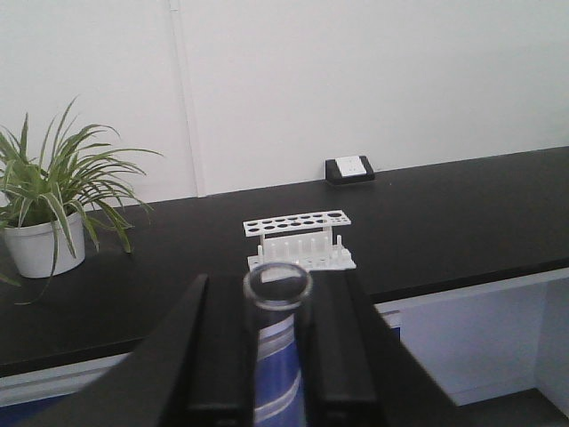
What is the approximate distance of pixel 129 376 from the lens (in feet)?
0.241

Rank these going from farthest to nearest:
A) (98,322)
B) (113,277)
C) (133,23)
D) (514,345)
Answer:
(514,345)
(133,23)
(113,277)
(98,322)

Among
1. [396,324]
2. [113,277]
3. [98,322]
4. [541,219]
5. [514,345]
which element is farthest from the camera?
[514,345]

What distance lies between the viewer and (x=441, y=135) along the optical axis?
1.574m

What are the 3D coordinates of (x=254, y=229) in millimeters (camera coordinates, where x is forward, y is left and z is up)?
(910, 40, -73)

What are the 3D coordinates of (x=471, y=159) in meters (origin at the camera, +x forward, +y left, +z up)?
(1.608, -0.720, 0.128)

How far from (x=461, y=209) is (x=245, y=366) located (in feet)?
3.928

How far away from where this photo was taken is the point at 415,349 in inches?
54.63

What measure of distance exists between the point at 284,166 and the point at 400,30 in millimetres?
577

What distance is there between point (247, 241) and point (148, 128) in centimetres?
53.0

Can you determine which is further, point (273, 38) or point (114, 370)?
point (273, 38)

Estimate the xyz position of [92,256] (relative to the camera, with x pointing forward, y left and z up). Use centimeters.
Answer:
(106.2, 43.6, -14.9)

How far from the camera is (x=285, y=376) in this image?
110 mm

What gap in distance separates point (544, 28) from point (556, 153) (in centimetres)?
44.4

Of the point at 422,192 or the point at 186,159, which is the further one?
the point at 186,159

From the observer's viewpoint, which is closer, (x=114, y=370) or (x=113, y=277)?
(x=114, y=370)

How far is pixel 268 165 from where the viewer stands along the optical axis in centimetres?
146.9

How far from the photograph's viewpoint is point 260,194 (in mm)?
1413

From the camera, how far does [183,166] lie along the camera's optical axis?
141.0 cm

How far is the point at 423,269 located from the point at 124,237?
2.326 ft

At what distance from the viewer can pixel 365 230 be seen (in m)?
1.081

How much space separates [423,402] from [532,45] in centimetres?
180.4

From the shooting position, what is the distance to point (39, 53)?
4.035 ft
